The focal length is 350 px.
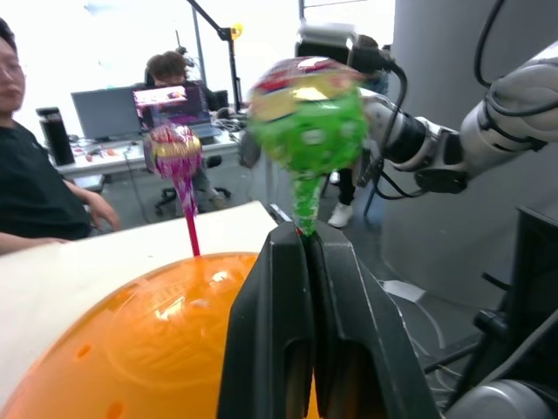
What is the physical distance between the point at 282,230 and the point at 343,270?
0.072ft

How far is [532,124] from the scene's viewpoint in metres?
0.295

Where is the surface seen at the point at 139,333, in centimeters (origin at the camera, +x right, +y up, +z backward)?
(-5.0, -4.4, -12.3)

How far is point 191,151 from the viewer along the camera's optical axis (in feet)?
0.589

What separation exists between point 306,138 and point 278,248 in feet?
0.082

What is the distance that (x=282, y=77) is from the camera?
0.084 meters

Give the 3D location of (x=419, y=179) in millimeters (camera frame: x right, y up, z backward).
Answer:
(169, 36, -414)

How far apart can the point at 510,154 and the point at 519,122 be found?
0.141ft

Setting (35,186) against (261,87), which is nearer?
(261,87)

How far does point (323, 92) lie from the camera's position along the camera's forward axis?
8.0 cm

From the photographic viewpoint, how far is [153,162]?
0.582ft

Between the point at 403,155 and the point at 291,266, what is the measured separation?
1.169 feet

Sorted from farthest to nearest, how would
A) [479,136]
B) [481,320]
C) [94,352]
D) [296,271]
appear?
[481,320], [479,136], [94,352], [296,271]

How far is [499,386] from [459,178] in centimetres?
22.4

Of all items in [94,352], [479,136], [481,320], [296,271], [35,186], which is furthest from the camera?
[35,186]

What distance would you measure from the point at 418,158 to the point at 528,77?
12.7 centimetres

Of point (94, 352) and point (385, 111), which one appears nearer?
point (94, 352)

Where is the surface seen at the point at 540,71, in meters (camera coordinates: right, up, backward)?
(0.216, 0.115, -0.282)

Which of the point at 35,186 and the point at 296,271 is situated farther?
the point at 35,186

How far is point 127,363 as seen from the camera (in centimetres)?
11.3

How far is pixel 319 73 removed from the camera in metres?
0.083

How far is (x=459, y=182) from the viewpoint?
39.2 centimetres

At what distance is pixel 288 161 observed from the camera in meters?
0.079
